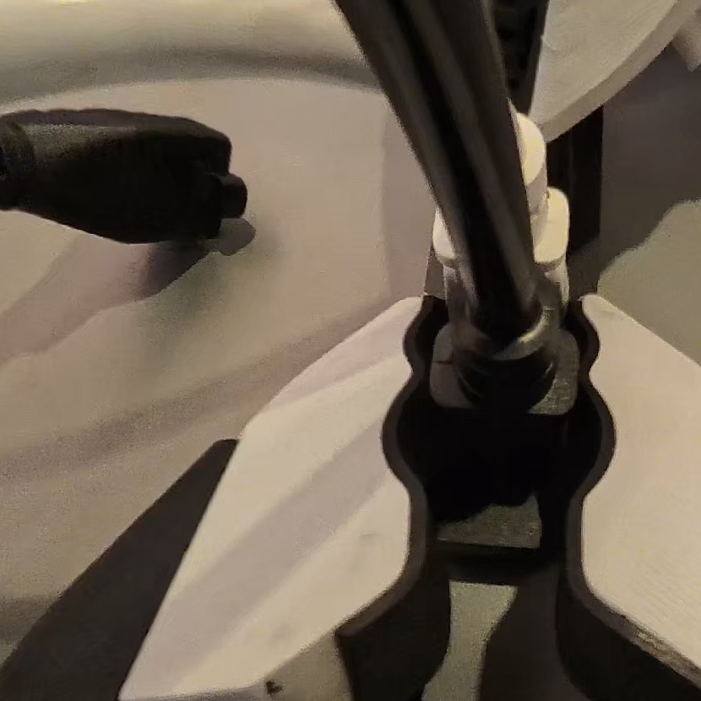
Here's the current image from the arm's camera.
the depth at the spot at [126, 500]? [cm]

The spot at [126, 500] sits about 17.0cm away.

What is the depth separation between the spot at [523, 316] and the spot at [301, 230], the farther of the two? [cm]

Close to 10.4cm.

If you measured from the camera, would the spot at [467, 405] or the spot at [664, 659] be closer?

the spot at [664, 659]

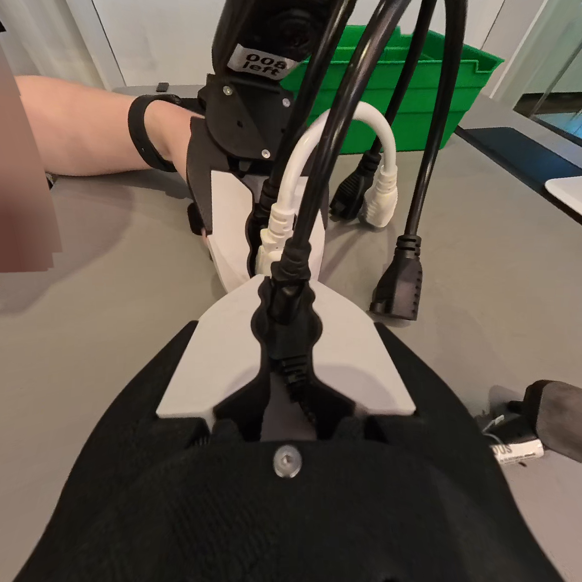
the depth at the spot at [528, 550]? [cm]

The spot at [528, 550] sits about 4.2cm away.

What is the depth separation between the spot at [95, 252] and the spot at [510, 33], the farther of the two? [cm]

Close to 193.0cm.

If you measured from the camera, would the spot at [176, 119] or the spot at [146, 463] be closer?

the spot at [146, 463]

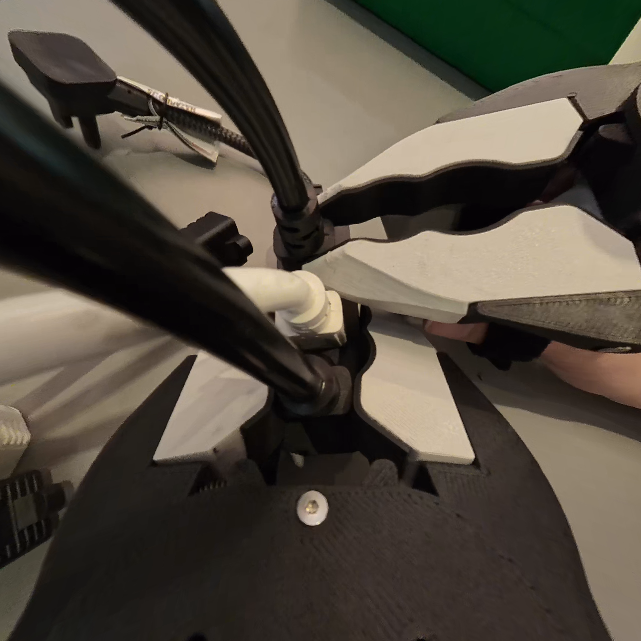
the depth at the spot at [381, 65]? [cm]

The spot at [381, 65] sits about 24.0cm away.

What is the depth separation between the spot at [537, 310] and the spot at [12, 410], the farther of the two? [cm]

Close to 4.6cm.

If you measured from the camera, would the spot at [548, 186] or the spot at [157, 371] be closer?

the spot at [548, 186]

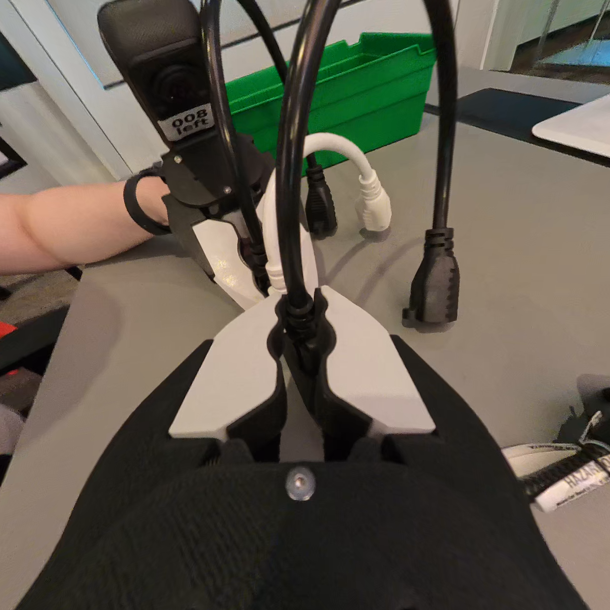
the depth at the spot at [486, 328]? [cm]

The spot at [486, 328] sits about 17.9cm away.

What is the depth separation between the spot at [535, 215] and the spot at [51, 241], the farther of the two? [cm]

Close to 8.1cm.

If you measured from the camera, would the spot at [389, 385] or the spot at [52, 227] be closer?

the spot at [389, 385]

